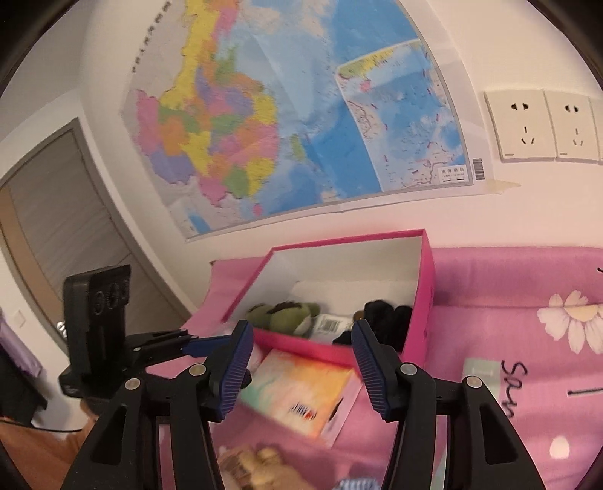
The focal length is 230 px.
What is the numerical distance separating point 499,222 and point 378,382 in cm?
29.6

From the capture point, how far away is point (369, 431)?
0.201 m

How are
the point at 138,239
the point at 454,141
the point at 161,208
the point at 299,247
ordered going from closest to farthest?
1. the point at 454,141
2. the point at 299,247
3. the point at 161,208
4. the point at 138,239

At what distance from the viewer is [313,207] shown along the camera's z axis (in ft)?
1.301

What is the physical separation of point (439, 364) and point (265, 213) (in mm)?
417

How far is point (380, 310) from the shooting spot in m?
0.281

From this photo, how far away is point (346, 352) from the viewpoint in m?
0.210

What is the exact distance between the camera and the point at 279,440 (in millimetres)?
233

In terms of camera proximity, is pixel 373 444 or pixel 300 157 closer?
pixel 373 444

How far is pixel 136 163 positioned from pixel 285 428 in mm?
998

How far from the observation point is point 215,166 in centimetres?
45.9

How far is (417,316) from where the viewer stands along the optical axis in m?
0.202

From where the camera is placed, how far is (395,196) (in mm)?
301

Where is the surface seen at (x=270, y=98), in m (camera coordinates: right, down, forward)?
(-0.052, -0.258, 0.289)

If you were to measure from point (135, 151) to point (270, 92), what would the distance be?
711 mm

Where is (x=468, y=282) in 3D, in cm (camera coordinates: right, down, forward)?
(23.5, 2.3, 27.1)

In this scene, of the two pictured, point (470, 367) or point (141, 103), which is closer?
point (470, 367)

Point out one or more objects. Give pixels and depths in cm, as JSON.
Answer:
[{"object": "wall map", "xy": [302, 113], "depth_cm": 28.5}]
